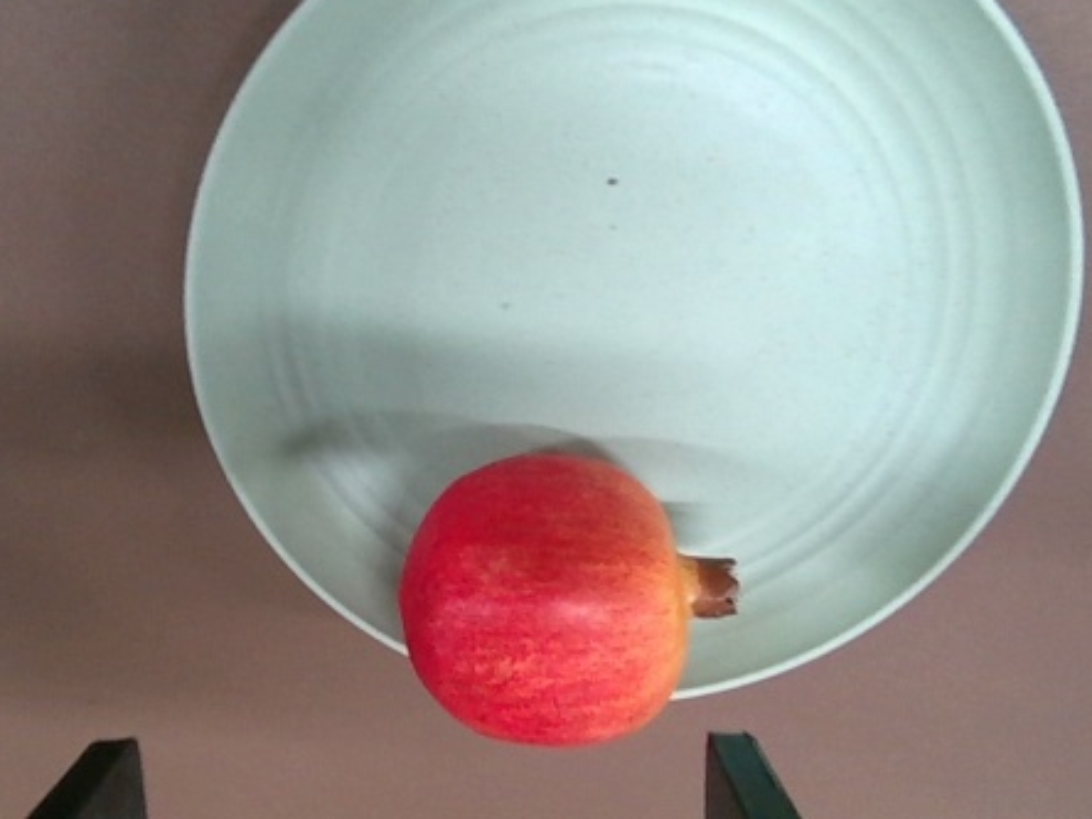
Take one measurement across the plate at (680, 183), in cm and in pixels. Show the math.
True size: about 21.4 cm
Edges: (201, 191), (1075, 335)
Size in the image = sqrt((1075 - 201)^2 + (335 - 191)^2) = 886 px
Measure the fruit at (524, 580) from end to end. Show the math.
True size: about 7.8 cm
Edges: (433, 503), (667, 702)
Size in the image = sqrt((667 - 433)^2 + (702 - 503)^2) = 307 px
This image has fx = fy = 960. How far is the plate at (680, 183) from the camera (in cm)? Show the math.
Depth = focal length * true size / size in the image = 960 * 21.4 / 886 = 23.2 cm
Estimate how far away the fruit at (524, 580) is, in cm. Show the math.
Depth = focal length * true size / size in the image = 960 * 7.8 / 307 = 24.4 cm
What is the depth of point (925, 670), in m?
0.305
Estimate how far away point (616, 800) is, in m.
0.329
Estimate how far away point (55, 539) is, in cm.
29.4
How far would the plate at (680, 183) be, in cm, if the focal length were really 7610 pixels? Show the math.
Depth = focal length * true size / size in the image = 7610 * 21.4 / 886 = 183.8 cm
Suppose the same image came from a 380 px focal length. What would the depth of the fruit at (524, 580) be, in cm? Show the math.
Depth = focal length * true size / size in the image = 380 * 7.8 / 307 = 9.7 cm
